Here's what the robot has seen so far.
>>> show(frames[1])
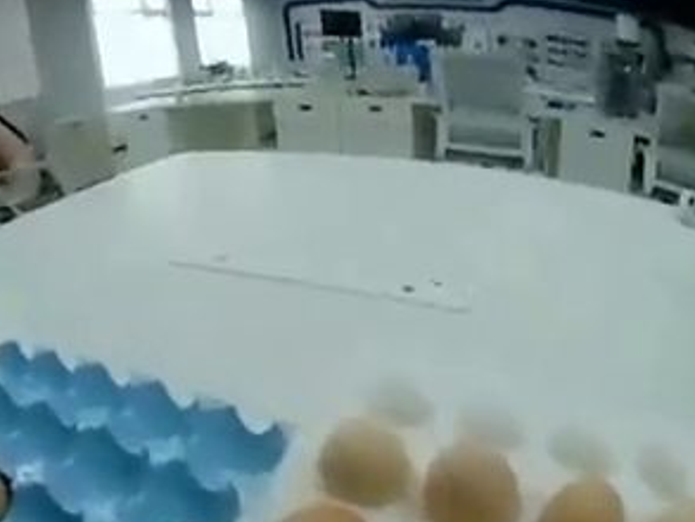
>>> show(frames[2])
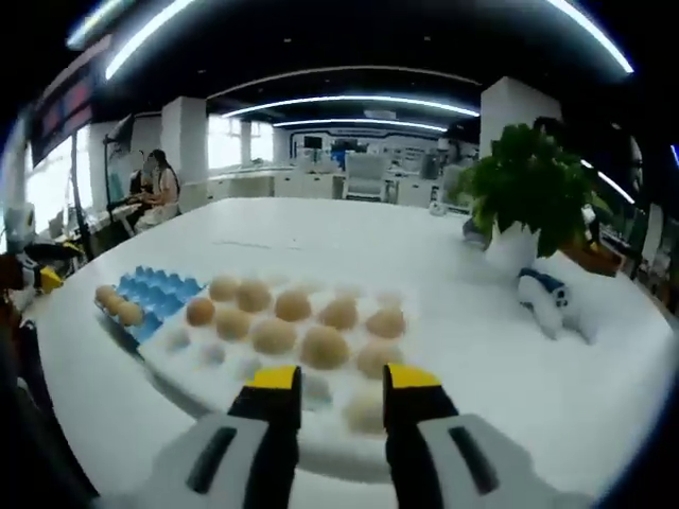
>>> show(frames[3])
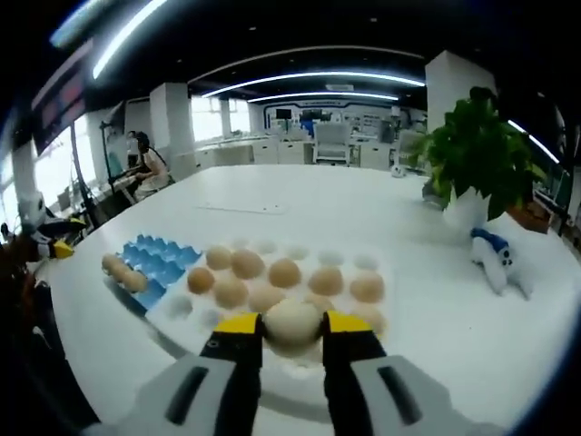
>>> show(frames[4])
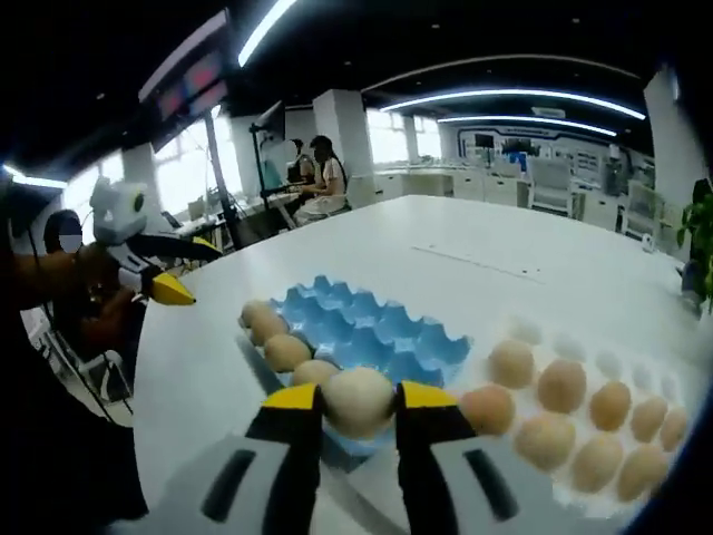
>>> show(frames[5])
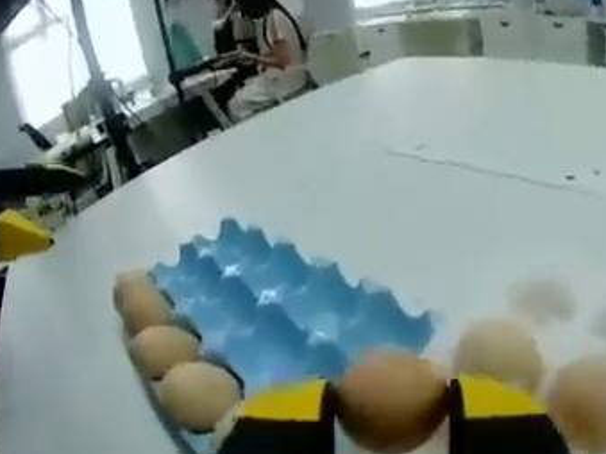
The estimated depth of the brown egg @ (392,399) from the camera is 10 cm.
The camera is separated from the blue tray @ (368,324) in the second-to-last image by 22 cm.
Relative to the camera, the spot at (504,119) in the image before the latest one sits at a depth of 454 cm.
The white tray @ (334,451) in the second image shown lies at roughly 11 cm from the camera.
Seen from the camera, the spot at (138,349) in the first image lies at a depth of 35 cm.
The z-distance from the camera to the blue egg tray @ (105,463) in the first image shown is 21 cm.
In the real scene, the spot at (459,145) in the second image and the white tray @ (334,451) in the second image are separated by 721 cm, point to point.
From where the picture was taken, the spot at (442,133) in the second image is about 545 cm away.
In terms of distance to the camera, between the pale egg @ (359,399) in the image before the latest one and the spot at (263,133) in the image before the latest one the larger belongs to the spot at (263,133) in the image before the latest one.
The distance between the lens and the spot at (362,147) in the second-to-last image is 407 cm.
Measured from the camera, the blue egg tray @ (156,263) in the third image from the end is 27 cm away.
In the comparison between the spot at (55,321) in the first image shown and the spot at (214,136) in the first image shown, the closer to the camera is the spot at (55,321) in the first image shown.
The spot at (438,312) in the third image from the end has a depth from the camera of 19 cm.
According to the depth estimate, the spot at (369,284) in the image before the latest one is 37 cm from the camera.
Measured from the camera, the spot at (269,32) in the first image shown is 674 cm away.
